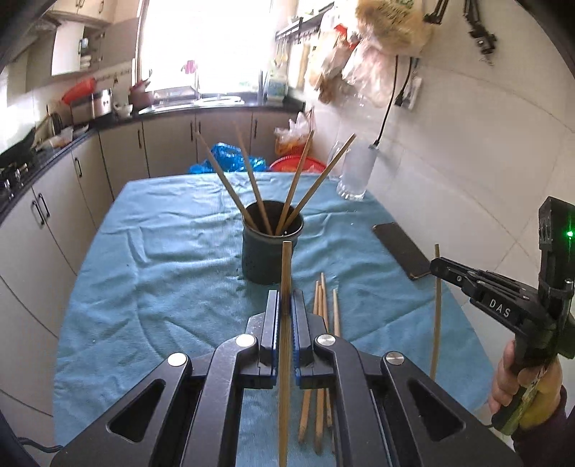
camera-to-pixel column 418, row 343 distance - 27.0 cm
pixel column 417, row 271 camera depth - 38.5 cm
pixel column 243, row 133 depth - 132.5 cm
the tabletop near column 144, row 273 / the dark holder near column 271, row 252 distance - 21.4 cm
pixel column 372, row 232 camera distance - 47.1 cm
